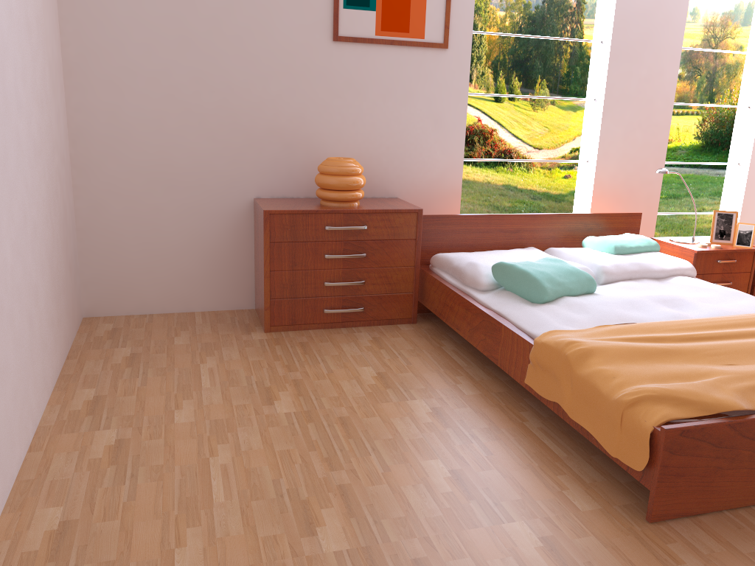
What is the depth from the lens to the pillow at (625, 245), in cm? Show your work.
Opposite edges: (581, 244), (658, 244)
Actual size across the view ≈ 43.3 cm
Size in pixels = 658 - 581 = 77 px
Focal length ≈ 650 px
Depth = focal length × actual size / size in pixels = 650 × 43.3 / 77 = 365.5 cm
